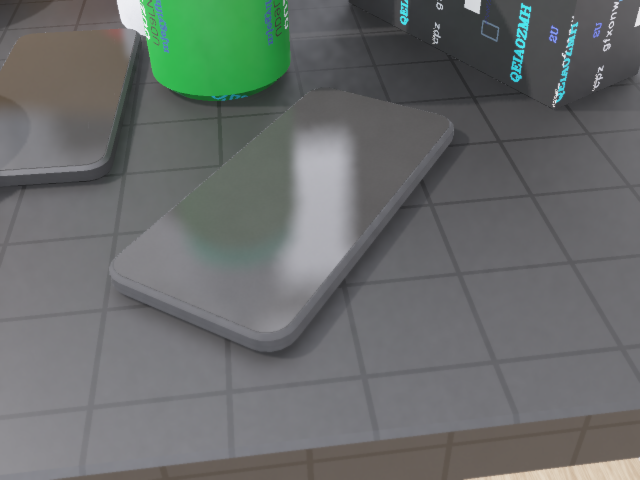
Question: How far off is the phone at (283, 218) from whoever took this picture? Use a full sentence.
Answer: The camera is separated from the phone at (283, 218) by 27.1 cm.

Question: Find the real distance, not the image one, between the point at (442, 37) and the phone at (283, 218). Use a full sentence.
Answer: The point at (442, 37) and the phone at (283, 218) are 17.4 cm apart.

Question: Camera-to-point at (123, 356) range? Use a full sentence.
Answer: Looking through the camera, the point at (123, 356) is about 23.1 cm away.

